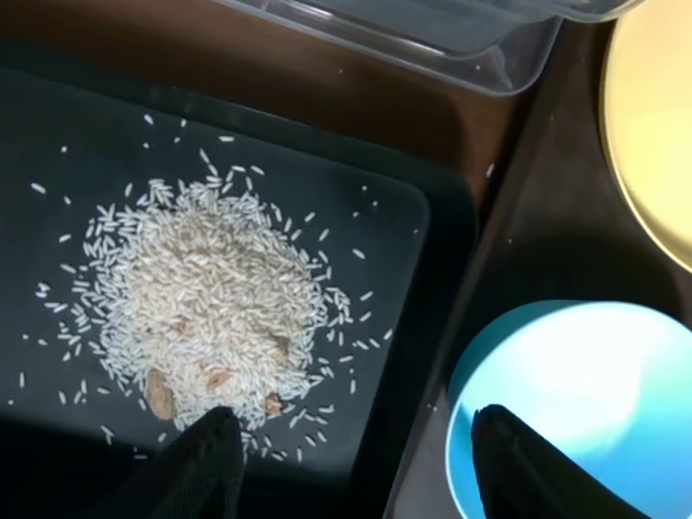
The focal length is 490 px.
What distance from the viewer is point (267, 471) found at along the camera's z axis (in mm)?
243

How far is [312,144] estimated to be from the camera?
0.213 m

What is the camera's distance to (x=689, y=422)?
0.688 feet

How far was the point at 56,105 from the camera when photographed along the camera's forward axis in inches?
8.19

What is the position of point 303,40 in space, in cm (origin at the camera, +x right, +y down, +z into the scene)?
(-1.8, -9.5, 21.1)

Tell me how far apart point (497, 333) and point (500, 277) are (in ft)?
0.094

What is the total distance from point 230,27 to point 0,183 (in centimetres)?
12.0

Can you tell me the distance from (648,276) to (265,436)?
7.95 inches

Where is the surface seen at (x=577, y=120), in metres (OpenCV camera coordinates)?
(0.105, -0.063, 0.219)

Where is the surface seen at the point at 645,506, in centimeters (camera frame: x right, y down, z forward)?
(13.5, 11.1, 21.7)

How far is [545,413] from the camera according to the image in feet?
0.773

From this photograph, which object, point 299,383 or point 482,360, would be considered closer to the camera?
point 482,360

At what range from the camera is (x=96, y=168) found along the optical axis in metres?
0.213

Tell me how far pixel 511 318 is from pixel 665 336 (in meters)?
0.062

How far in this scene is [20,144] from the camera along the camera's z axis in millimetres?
210

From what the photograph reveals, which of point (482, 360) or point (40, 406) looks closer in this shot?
point (482, 360)

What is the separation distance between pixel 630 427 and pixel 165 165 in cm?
24.9

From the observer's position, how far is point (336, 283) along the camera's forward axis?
0.228 meters

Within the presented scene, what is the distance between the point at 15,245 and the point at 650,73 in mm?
291

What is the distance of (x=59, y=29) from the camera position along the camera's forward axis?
0.205 meters
